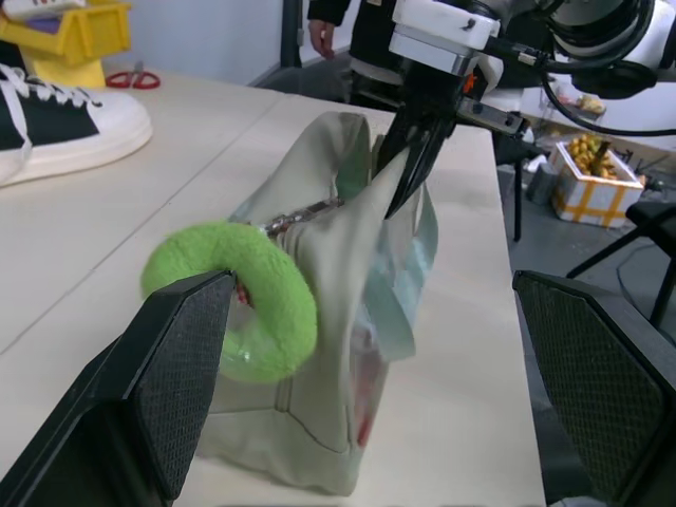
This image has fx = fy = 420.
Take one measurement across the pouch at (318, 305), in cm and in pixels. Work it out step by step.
Real size ≈ 21.9 cm
Endpoints: (281, 482), (359, 114)
Size in pixels = √((359 − 281)² + (482 − 114)²) = 376 px
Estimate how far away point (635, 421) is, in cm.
6.3
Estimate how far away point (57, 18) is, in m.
0.616
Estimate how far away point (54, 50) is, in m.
0.606
